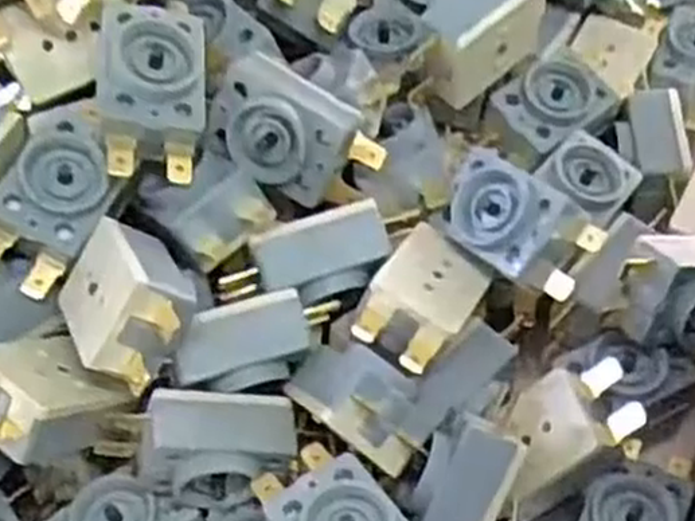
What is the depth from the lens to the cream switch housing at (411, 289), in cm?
28.2
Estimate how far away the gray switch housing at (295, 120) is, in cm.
28.4
